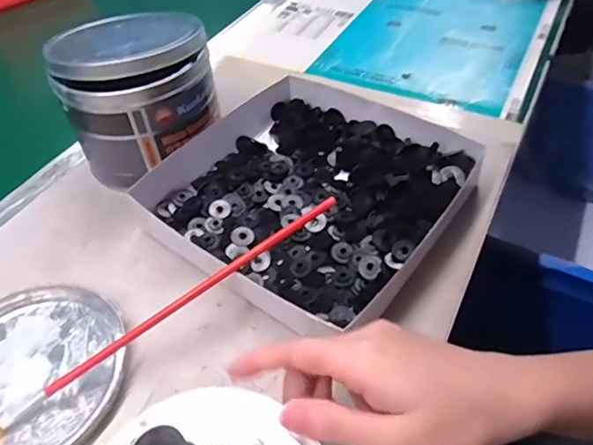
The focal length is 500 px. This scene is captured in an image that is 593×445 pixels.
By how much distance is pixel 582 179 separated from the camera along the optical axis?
900 mm

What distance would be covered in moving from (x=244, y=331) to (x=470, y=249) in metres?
0.18

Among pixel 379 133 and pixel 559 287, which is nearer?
pixel 379 133

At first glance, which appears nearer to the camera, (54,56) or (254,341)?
(254,341)

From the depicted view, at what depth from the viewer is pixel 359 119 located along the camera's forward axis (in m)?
0.46

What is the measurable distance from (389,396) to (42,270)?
0.962 ft

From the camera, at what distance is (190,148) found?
1.372 ft

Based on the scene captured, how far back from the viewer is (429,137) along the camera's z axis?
16.44 inches

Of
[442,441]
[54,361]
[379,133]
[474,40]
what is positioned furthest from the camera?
[474,40]

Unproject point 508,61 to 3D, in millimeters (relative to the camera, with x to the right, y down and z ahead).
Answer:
(237, -180, 546)

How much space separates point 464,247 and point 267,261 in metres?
0.15

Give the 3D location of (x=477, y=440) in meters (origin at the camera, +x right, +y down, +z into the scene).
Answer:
(0.075, 0.091, 0.209)

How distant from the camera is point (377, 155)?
1.381ft

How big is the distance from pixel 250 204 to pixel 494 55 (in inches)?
13.89

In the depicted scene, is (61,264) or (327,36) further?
(327,36)

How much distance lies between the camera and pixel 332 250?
368mm

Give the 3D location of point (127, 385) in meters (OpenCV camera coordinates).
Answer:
(-0.105, 0.102, 0.315)

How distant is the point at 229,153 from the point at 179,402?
0.26 m

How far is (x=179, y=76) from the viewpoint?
377mm

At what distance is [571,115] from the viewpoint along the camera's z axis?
2.784 feet

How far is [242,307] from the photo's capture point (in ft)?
1.15

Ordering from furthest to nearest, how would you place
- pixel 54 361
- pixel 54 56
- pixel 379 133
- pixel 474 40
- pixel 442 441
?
1. pixel 474 40
2. pixel 379 133
3. pixel 54 56
4. pixel 54 361
5. pixel 442 441

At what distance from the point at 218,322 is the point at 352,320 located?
0.306 ft
